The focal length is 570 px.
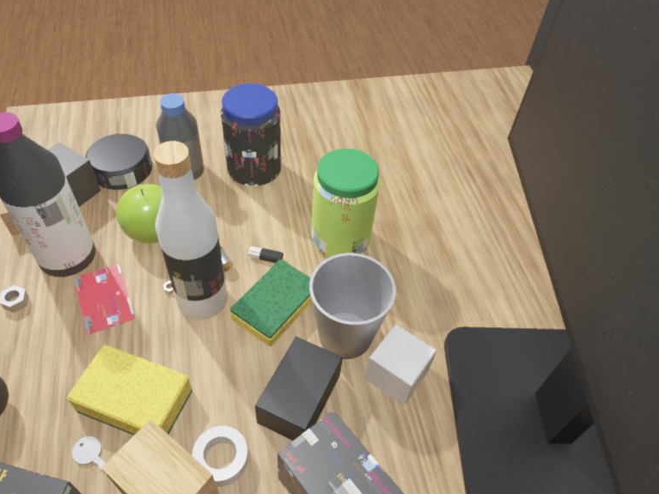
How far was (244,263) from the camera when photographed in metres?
0.715

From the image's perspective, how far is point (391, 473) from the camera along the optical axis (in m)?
0.562

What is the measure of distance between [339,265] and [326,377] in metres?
0.120

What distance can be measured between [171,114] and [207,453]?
16.22 inches

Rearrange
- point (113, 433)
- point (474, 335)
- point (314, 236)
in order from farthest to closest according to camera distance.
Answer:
point (314, 236) > point (474, 335) > point (113, 433)

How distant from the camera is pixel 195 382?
0.611m

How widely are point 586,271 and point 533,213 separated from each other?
0.133 m

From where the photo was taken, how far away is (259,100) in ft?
2.376

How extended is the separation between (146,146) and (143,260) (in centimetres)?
17.9

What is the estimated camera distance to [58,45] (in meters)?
2.506

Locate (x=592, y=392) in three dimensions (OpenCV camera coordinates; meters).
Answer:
(0.220, 0.122, 0.475)

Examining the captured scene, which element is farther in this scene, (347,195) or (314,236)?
(314,236)

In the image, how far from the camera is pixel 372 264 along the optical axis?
0.608 meters

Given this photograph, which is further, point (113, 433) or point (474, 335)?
point (474, 335)

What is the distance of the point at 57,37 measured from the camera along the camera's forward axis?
2.542 m

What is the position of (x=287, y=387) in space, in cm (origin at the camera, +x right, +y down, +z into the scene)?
(-4.2, 14.0, 56.5)

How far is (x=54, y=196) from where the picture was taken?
600 mm

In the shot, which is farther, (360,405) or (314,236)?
(314,236)

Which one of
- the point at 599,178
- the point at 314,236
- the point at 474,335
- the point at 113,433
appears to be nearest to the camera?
the point at 599,178

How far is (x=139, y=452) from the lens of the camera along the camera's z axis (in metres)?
0.494

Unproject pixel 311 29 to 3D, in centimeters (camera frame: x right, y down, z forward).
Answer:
(-8.6, -103.3, 269.8)

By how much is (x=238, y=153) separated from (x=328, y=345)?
29.0cm

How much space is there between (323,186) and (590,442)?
1.280 ft
